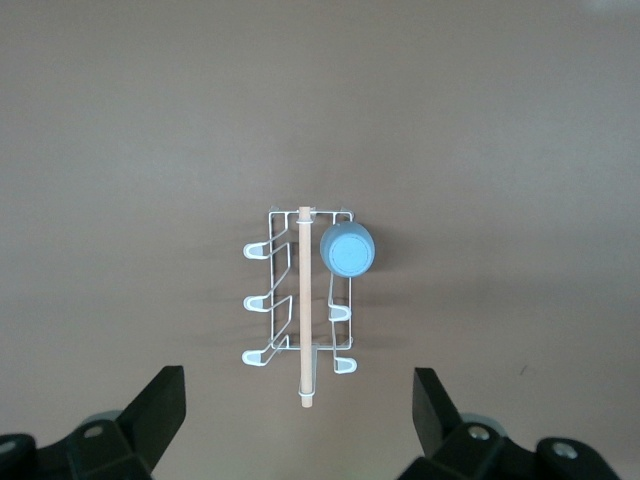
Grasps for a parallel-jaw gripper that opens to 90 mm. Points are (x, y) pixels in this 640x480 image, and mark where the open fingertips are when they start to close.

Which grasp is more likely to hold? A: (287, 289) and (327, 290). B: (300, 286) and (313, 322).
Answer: A

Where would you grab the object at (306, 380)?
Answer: [[294, 304], [319, 304]]

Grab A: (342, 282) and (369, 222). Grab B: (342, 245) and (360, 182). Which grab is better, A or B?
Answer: A

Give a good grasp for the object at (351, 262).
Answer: [[323, 226], [372, 273]]

